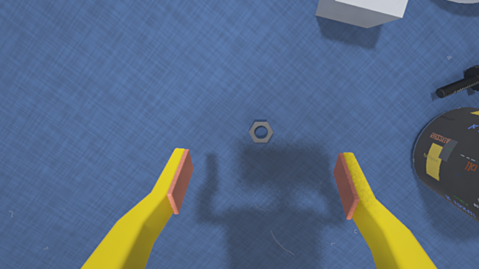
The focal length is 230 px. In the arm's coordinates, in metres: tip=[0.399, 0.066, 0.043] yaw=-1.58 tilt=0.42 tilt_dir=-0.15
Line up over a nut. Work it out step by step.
Nut: at (264, 136)
Spot straight below the gripper: (259, 132)
Gap right in the picture ≈ 0.004 m
Gap up in the picture ≈ -0.002 m
Picture right, in the arm's axes = (cos(yaw), sin(yaw)) = (cos(-1.58), sin(-1.58)) = (-0.009, -1.000)
Picture up, in the arm's axes = (-sin(yaw), cos(yaw)) = (1.000, -0.009)
Move = gap right · picture right + gap up · picture up = 0.004 · (-0.009, -1.000) + (-0.002) · (1.000, -0.009) = (-0.002, -0.004) m
Target = tip + move = (0.399, 0.066) + (-0.002, -0.004) = (0.397, 0.062) m
Length of the move = √((-0.002)² + (-0.004)²) = 0.004 m
Already lined up (within 0.02 m)? 0.004 < 0.02, so yes
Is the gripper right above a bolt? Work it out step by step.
Bolt: at (473, 79)
Spot straight below the gripper: (259, 132)
Gap right in the picture ≈ 0.153 m
Gap up in the picture ≈ 0.044 m
Picture right, in the arm's axes = (cos(yaw), sin(yaw)) = (cos(-1.58), sin(-1.58)) = (-0.009, -1.000)
Picture up, in the arm's axes = (-sin(yaw), cos(yaw)) = (1.000, -0.009)
Move = gap right · picture right + gap up · picture up = 0.153 · (-0.009, -1.000) + 0.044 · (1.000, -0.009) = (0.043, -0.153) m
Target = tip + move = (0.399, 0.066) + (0.043, -0.153) = (0.442, -0.087) m
Length of the move = √(0.043² + (-0.153)²) = 0.159 m
Lined up (within 0.02 m)? 0.159 ≥ 0.02, so no
